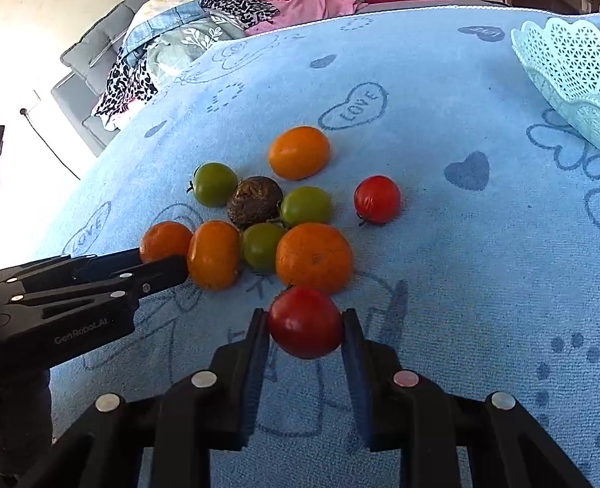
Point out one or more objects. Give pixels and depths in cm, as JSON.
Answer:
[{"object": "red tomato", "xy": [304, 322], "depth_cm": 10.9}]

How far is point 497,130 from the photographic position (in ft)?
0.638

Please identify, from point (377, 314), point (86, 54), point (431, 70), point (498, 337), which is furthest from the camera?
point (86, 54)

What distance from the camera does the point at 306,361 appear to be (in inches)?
6.00

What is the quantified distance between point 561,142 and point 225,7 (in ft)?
4.651

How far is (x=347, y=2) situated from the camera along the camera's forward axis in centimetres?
167.0

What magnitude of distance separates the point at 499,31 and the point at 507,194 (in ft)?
0.982

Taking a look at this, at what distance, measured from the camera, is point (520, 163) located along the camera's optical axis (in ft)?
0.562

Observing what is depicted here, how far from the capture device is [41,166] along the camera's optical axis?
1.304 m

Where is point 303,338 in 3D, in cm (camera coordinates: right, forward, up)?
(0.1, 10.9, -3.3)

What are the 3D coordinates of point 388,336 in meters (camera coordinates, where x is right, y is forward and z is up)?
(0.042, 0.146, -0.044)

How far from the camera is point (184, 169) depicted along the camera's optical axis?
29.2 centimetres

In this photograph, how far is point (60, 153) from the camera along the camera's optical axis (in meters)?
1.373

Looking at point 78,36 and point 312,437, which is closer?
point 312,437

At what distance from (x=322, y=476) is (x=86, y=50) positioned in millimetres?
1926

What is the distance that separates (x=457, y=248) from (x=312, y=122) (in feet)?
0.577

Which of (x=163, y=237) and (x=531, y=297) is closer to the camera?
(x=531, y=297)

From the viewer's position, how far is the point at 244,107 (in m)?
0.333
